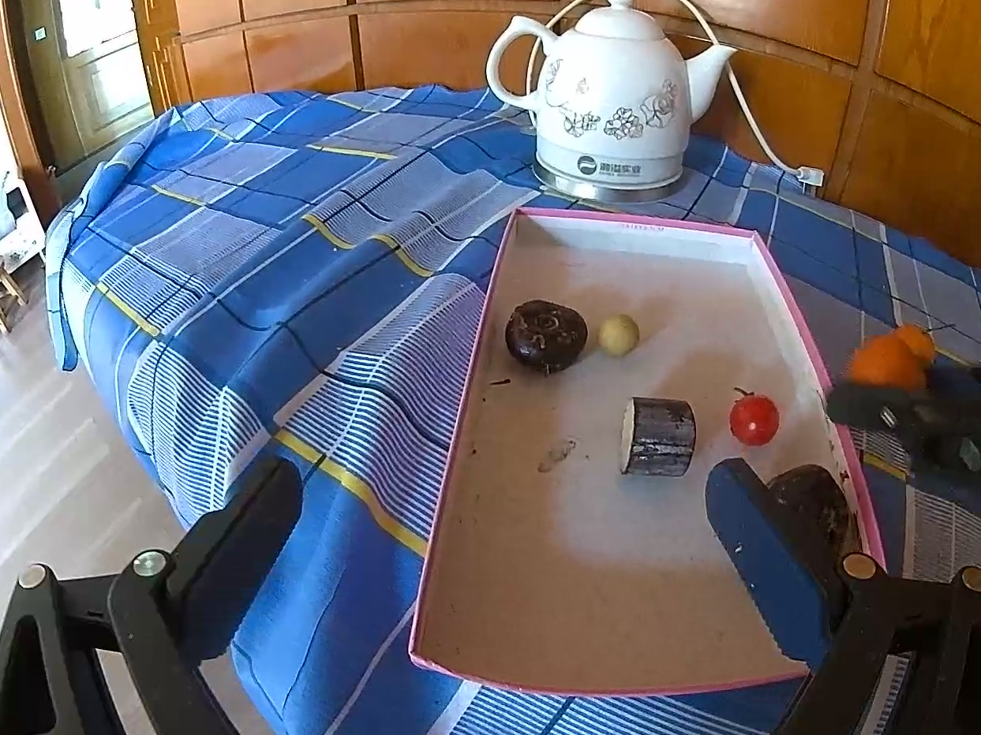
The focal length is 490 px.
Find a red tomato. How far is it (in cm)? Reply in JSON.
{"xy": [753, 419], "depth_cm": 21.0}
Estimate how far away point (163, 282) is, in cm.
34.3
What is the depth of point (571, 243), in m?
0.359
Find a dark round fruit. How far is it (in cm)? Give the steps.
Pixel: (544, 337)
Endpoints: (506, 324), (583, 350)
Apparent span = sqrt((583 - 506)^2 + (350 - 324)^2) = 81 px
Real span: about 4.4 cm
Distance from the camera = focal length * real span / apparent span = 490 * 4.4 / 81 = 26.6 cm
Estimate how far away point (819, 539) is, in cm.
7.2
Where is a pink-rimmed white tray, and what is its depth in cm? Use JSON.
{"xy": [694, 307], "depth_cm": 30.6}
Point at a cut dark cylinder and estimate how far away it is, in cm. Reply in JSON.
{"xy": [658, 436], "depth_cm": 19.1}
